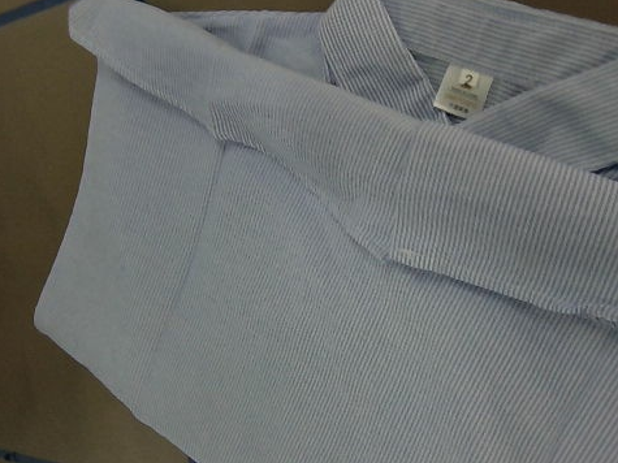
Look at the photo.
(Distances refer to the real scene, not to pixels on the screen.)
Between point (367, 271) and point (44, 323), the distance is 29cm.
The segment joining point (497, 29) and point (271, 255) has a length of 19cm.
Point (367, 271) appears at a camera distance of 35cm.
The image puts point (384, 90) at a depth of 34cm.
